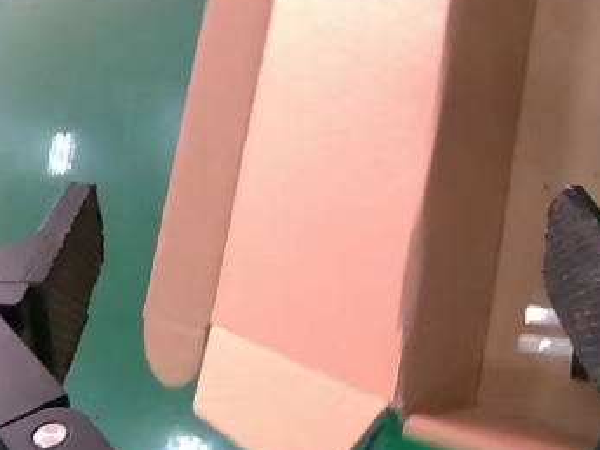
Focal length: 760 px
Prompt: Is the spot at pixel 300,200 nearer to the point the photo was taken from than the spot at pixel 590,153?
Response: nope

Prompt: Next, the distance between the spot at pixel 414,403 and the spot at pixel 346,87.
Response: Approximately 0.148 m.

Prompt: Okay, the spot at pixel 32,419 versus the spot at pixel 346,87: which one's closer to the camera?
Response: The spot at pixel 32,419 sits closer.

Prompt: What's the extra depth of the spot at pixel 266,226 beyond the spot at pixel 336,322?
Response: I'd say 0.064 m.

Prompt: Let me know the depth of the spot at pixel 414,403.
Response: Close to 0.300 m.

